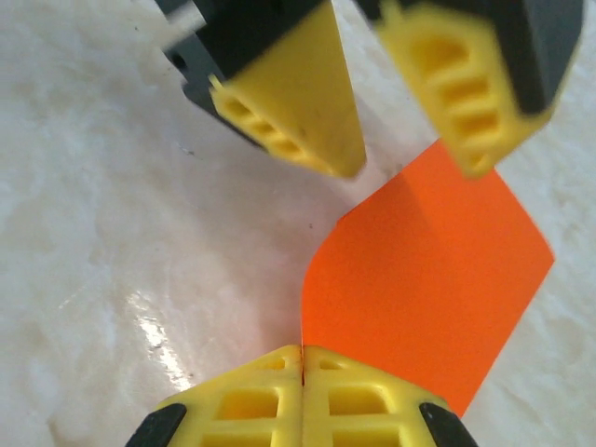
farther one between pixel x=123, y=115 and pixel x=553, y=218 - pixel x=553, y=218
farther one between pixel x=356, y=363 and pixel x=465, y=401 - pixel x=465, y=401
depth to pixel x=53, y=165 - 0.160 m
pixel x=508, y=400 z-depth - 0.164 m
depth of pixel x=259, y=270 - 0.162 m
measured distance pixel x=465, y=401 to pixel x=53, y=165 - 0.207 m
